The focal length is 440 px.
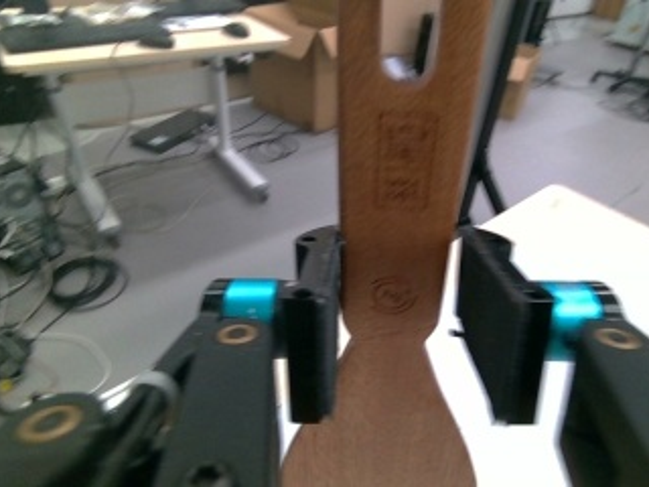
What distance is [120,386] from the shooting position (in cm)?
115.4

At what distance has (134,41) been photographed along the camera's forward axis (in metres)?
1.308

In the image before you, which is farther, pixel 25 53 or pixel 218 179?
pixel 218 179

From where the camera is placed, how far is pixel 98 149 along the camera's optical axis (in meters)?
2.101

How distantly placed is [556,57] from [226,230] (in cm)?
375.6

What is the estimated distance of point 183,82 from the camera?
179.7cm

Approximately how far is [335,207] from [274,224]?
26.7 cm

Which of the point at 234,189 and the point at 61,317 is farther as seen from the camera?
the point at 234,189

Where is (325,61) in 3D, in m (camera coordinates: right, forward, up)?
(0.008, 2.126, 0.876)

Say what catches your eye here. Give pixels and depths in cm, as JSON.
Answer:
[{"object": "handle", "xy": [410, 153], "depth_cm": 8.9}]

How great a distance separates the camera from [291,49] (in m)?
2.075

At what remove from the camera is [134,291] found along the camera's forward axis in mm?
1412

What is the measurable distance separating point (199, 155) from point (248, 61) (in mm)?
735

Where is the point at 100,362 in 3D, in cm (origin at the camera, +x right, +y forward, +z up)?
(-59.1, 120.9, -31.5)

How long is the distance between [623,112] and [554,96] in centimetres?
47.4

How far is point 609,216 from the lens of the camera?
724 mm

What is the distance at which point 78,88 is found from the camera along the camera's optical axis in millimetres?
1600

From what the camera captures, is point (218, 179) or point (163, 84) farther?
point (218, 179)
